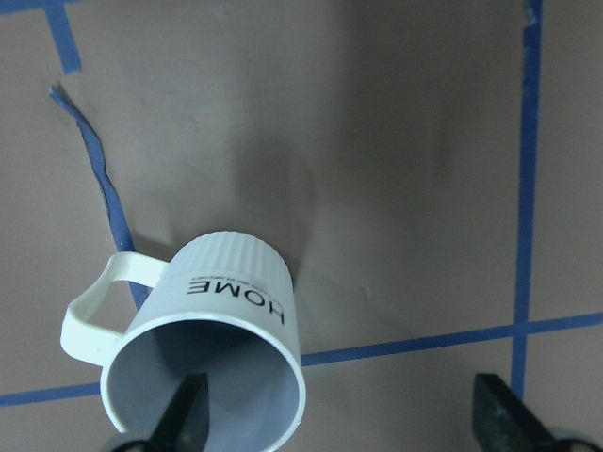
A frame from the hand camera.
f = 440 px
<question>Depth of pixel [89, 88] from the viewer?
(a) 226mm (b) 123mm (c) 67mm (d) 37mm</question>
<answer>a</answer>
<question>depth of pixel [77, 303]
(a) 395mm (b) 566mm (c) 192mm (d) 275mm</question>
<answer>c</answer>
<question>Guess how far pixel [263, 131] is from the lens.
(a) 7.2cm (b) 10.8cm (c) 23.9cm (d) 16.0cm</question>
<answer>c</answer>
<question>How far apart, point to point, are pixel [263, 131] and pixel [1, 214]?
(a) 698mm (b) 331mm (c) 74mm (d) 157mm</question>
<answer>d</answer>
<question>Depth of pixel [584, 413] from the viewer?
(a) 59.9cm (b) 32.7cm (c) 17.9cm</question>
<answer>b</answer>
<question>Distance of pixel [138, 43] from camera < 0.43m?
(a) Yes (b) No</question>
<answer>a</answer>
